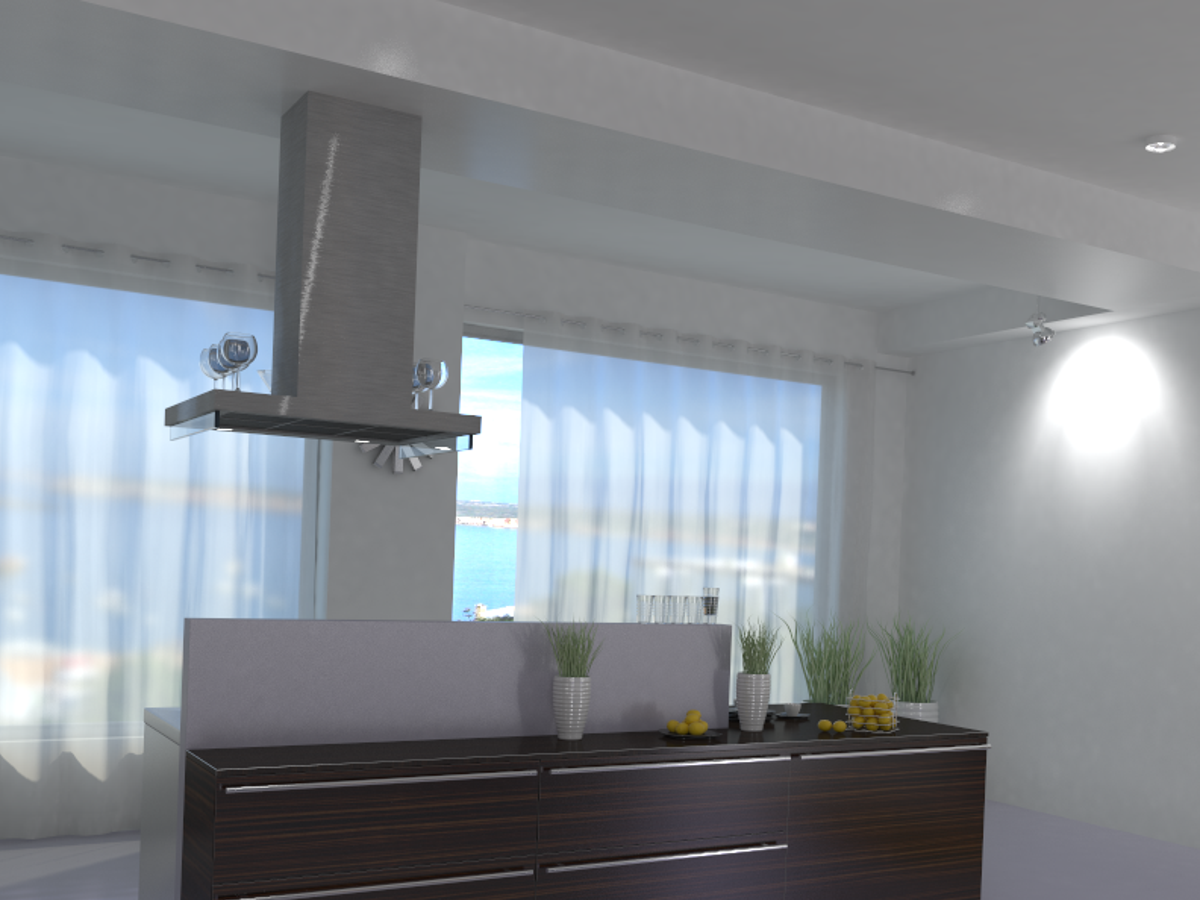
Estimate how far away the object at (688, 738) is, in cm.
547.6
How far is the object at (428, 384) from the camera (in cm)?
531.6
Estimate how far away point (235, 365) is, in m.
4.963
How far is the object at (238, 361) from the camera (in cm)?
486.8
